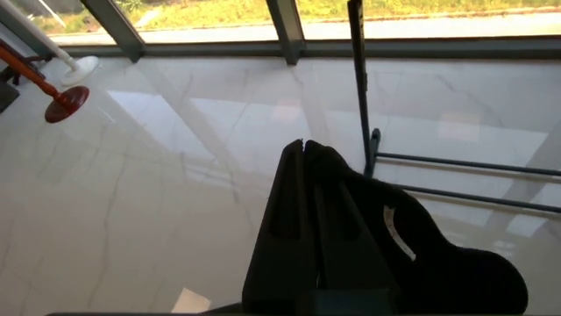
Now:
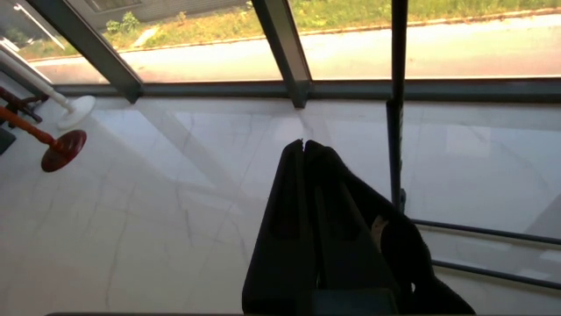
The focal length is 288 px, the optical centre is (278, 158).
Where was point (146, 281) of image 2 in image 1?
[140, 221]
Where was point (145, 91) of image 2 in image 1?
[147, 51]
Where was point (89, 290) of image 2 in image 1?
[83, 230]
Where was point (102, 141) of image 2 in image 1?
[102, 98]
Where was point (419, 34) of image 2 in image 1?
out of view
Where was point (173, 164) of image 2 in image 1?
[173, 118]
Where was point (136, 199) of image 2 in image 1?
[134, 148]
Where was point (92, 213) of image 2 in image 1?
[89, 161]
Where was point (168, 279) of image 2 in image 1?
[162, 219]
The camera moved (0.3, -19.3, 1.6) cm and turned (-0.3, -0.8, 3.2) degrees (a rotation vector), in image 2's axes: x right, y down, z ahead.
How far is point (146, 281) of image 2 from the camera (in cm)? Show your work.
In image 1: (140, 221)
Lens distortion: small
Without the rotation = (140, 221) rotated by (0.3, 0.8, -3.2) degrees = (149, 226)
Shift in y = 226 - 281 = -55 px
Pixels from centre = 226 - 158 = 68 px
Depth = (focal length * move down - pixels from centre * move ahead) / shift = (288 * (-19.3) - 68 * 1.6) / (-55) = (-5558.4 - 108.8) / (-55) = -5667.2 / (-55) = 103.0 cm
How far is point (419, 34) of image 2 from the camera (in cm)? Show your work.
In image 1: out of view, so can't triangulate
Depth: about 102.6 cm
